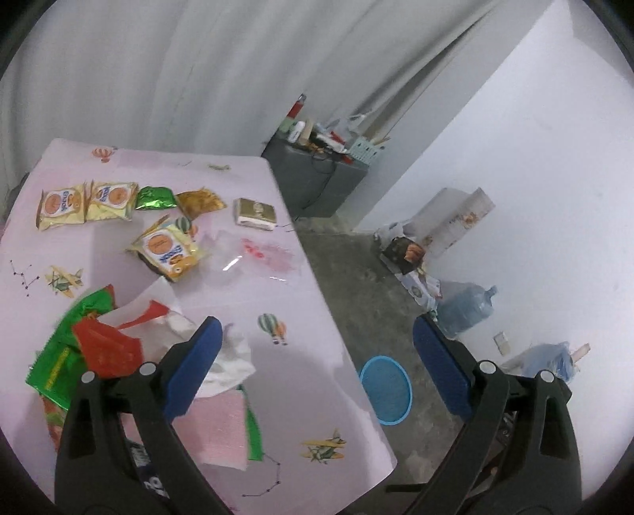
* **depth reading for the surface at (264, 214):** 43.2 cm
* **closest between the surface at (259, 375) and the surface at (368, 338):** the surface at (259, 375)
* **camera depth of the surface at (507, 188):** 118.7 cm
